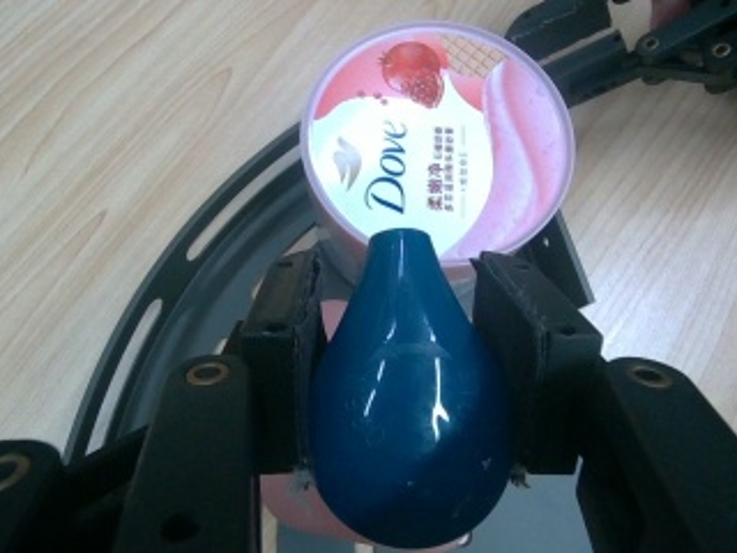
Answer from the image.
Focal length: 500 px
Which is the more faraway one, the pink Dove tub located at (441, 144) or the glossy dark blue teardrop cap located at (406, 404)?
Answer: The pink Dove tub lies farther out.
Judging by depth only, is the spot at pixel (517, 77) nearer to the viewer than the spot at pixel (392, 337)? (Y/N)
Answer: N
I'd like the distance from the camera to the spot at pixel (404, 51).
Answer: That's 7.3 inches.
So which is further, the spot at pixel (470, 54) or the spot at pixel (712, 326)?
Answer: The spot at pixel (712, 326) is further away.
Relative to the camera, is the spot at pixel (517, 459) farther off than the spot at pixel (722, 277)? (Y/N)
Answer: N
What is the Euclidean distance between the pink Dove tub located at (441, 144) and the glossy dark blue teardrop cap located at (406, 404)?
Answer: Just about 4.5 inches.
Measure the straight-line distance from the spot at pixel (517, 459) to the spot at pixel (517, 77).
Answer: Around 5.7 inches.
Distance, the spot at pixel (404, 51) to the spot at pixel (722, 277)?
Answer: My estimate is 7.4 inches.
